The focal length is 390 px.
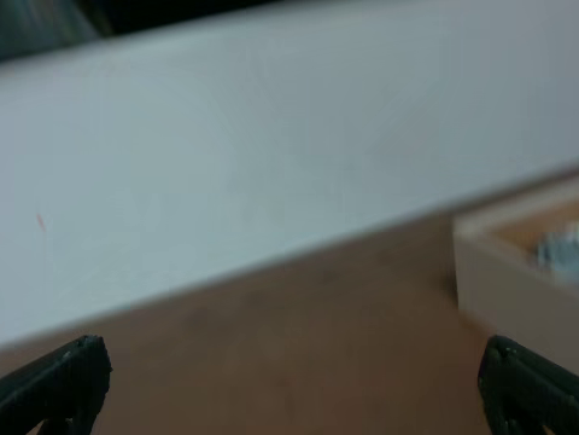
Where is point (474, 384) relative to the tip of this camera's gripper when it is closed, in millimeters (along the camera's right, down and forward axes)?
(162, 111, 242)

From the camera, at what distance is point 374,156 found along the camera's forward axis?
642 mm

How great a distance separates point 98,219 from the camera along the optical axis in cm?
55.2

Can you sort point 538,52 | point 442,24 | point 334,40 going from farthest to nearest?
1. point 538,52
2. point 442,24
3. point 334,40

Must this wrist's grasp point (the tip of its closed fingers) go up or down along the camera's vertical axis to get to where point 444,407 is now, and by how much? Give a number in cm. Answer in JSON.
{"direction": "down", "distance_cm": 12.3}

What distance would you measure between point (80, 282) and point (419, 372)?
0.479 m

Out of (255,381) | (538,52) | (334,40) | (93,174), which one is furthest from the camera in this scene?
(538,52)

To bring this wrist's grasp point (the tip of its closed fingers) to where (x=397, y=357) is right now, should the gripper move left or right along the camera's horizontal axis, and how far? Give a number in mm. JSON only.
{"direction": "right", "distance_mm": 108}

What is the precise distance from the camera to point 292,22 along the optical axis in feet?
1.794

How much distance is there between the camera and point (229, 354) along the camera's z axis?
44.4cm

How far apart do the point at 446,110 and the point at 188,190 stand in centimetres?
44.1

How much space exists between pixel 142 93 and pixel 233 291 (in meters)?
0.301

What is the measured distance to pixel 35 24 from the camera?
1.613 ft

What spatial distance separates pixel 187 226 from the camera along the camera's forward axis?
0.591 meters

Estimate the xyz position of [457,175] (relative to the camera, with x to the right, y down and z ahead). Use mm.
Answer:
(301, -74, 701)

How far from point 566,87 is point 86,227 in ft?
2.780

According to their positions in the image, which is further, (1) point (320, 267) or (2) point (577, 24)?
(2) point (577, 24)

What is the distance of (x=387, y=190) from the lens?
0.669m

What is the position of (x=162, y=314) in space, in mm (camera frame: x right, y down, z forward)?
(-181, 138, 556)

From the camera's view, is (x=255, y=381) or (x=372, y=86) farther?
(x=372, y=86)

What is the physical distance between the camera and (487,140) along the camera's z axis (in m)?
0.697

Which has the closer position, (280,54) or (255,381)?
(255,381)

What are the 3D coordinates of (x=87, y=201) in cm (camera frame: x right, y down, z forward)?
(-28.1, -2.3, 54.1)

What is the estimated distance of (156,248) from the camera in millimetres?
588

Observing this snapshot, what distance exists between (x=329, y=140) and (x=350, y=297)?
24.9cm

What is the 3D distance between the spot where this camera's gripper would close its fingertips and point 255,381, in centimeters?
33.1

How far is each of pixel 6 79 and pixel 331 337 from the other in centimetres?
49.9
